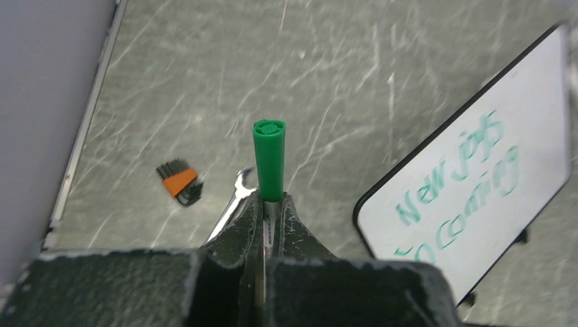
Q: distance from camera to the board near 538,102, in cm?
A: about 42.2 cm
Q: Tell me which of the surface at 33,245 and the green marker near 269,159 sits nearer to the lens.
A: the green marker near 269,159
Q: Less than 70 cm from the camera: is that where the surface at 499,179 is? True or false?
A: true
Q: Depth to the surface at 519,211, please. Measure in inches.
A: about 18.8 in
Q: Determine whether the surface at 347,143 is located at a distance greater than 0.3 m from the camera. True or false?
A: true
